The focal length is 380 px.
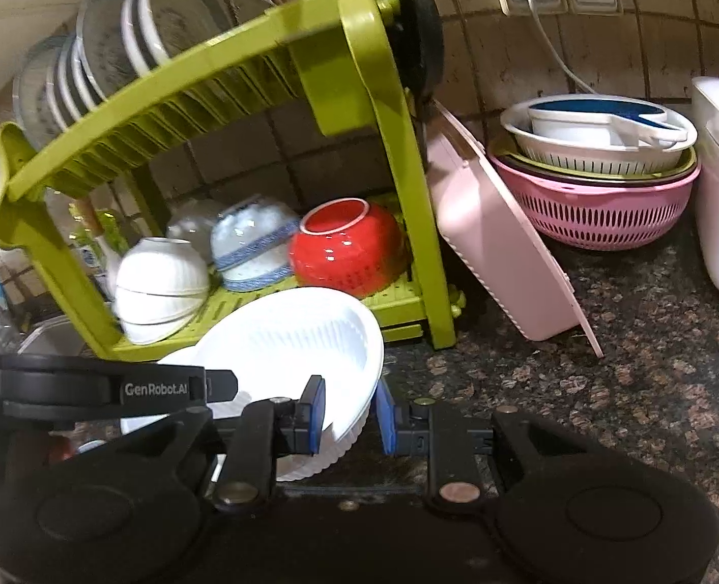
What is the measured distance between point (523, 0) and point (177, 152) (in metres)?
0.576

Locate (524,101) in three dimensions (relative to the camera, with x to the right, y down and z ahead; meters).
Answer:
(0.243, -0.278, 0.468)

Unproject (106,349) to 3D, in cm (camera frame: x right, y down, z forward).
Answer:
(-32.1, 7.4, 40.2)

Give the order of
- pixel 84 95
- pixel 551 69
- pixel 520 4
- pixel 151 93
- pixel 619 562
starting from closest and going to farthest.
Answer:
pixel 619 562 < pixel 151 93 < pixel 84 95 < pixel 520 4 < pixel 551 69

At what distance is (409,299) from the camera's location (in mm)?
329

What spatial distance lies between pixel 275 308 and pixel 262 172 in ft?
1.365

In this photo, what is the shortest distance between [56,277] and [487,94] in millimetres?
614

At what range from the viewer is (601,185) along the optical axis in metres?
0.285

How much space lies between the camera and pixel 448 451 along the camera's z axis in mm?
71

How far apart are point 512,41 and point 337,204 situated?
0.354m

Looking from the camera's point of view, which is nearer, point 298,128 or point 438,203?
point 438,203

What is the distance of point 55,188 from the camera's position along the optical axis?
34.1 cm

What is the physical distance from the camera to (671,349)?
10.01 inches

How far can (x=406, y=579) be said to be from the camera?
0.040 m

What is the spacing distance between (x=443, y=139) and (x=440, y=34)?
0.162 meters

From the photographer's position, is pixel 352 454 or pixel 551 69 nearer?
pixel 352 454

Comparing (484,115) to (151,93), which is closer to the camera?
(151,93)

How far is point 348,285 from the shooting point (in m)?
0.345

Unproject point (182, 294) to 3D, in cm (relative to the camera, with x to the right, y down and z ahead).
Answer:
(-19.9, 0.3, 39.7)

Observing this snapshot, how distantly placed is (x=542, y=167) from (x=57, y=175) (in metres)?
0.528

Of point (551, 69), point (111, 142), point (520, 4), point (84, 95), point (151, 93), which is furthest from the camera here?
point (551, 69)

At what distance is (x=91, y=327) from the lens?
0.384 m

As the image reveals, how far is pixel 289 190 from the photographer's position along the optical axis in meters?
0.580
